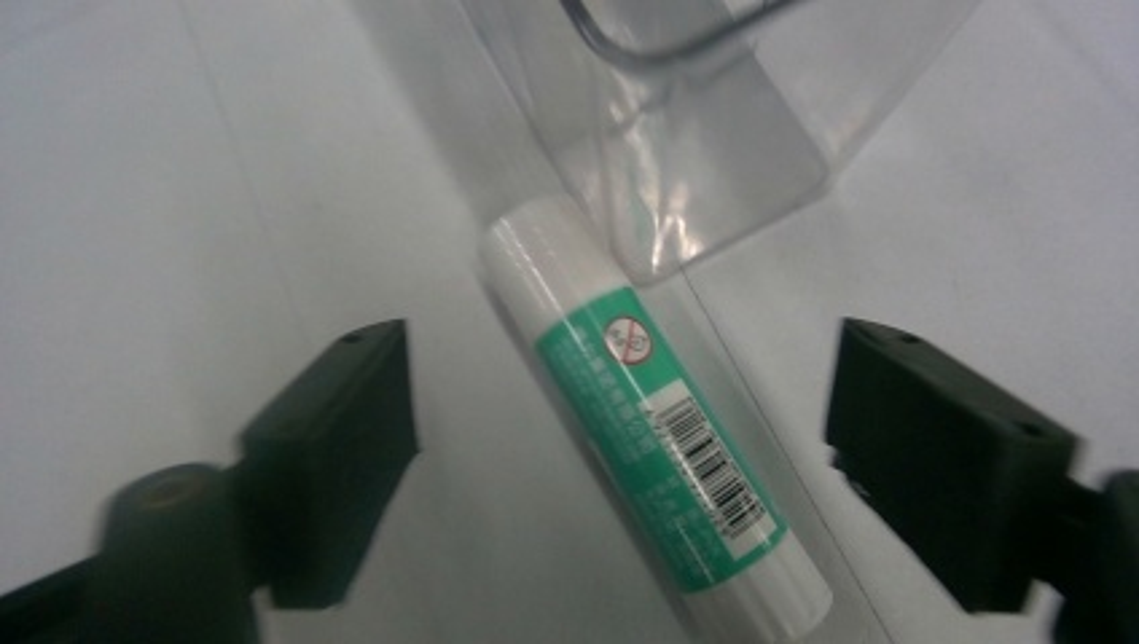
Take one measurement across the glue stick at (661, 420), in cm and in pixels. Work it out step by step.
Physical span ≈ 2.4 cm
Endpoints: (601, 460), (700, 395)
Apparent span = √((700 − 601)² + (460 − 395)²) = 118 px
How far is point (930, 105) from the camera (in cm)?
14.3
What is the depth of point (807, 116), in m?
0.145
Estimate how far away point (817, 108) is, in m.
0.145
